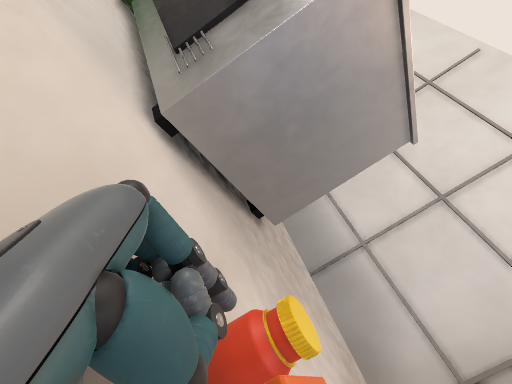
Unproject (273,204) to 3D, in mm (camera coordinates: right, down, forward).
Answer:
(48, 34, 821)

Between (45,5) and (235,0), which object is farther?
(235,0)

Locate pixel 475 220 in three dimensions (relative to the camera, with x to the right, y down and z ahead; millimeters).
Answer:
(909, 118, 1249)

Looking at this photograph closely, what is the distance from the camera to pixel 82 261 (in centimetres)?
8.4

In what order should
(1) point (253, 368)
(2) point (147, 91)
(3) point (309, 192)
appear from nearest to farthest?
(1) point (253, 368) < (2) point (147, 91) < (3) point (309, 192)

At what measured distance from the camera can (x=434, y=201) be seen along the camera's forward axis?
1349 mm

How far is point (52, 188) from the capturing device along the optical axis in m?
0.24

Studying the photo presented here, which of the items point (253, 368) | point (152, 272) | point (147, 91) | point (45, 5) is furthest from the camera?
point (147, 91)

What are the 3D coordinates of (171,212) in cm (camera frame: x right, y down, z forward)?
(-11.4, 2.8, 40.9)

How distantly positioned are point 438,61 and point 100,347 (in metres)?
2.11

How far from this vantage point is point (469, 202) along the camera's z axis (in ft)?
4.24

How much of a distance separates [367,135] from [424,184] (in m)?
0.84

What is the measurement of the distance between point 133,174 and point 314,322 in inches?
24.20

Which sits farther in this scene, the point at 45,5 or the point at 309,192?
the point at 309,192

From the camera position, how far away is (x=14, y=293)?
68 millimetres

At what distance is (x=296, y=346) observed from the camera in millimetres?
252

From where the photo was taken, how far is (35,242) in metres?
0.08

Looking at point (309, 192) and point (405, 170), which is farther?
point (405, 170)

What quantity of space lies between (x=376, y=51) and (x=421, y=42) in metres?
1.60

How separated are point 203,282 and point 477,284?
4.438 ft

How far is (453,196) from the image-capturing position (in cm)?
133.3

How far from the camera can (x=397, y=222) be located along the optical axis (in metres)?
1.38

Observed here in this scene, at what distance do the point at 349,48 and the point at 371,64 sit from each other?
73mm
